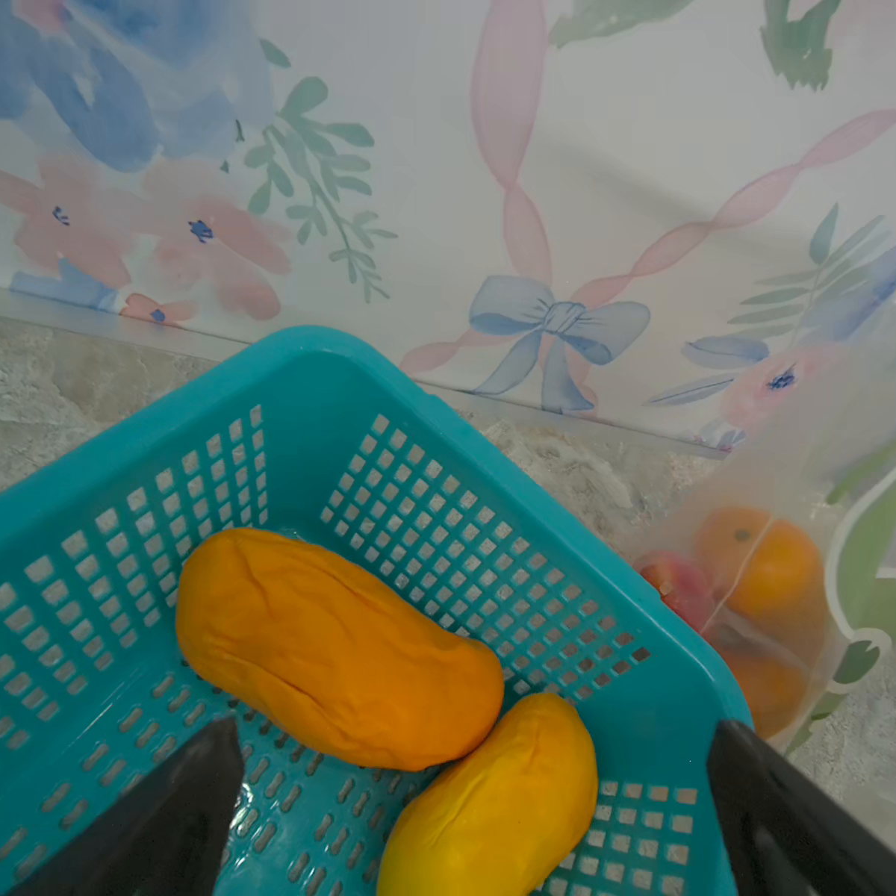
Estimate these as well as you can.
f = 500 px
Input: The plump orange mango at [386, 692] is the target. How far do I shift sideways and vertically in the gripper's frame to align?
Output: left: 38 mm; down: 89 mm
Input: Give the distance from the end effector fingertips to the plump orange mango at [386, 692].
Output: 127 mm
